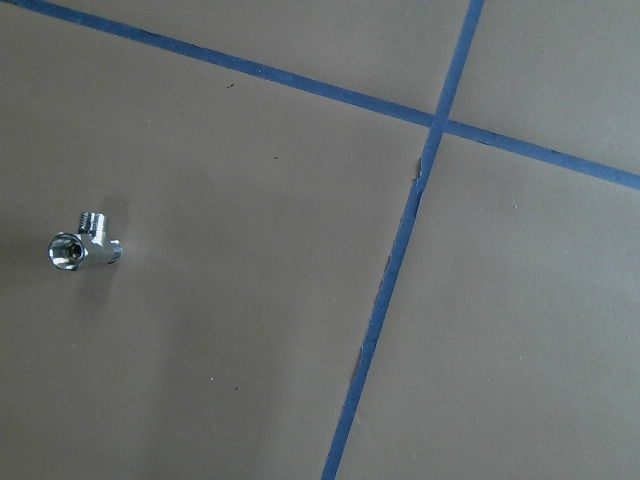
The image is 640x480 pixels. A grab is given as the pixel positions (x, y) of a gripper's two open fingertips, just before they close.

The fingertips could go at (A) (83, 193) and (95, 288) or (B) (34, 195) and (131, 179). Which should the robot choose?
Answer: A

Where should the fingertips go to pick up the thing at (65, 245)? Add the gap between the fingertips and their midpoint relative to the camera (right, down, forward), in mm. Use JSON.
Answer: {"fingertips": [[44, 251], [140, 232]], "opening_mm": 72, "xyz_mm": [-164, 2, 330]}

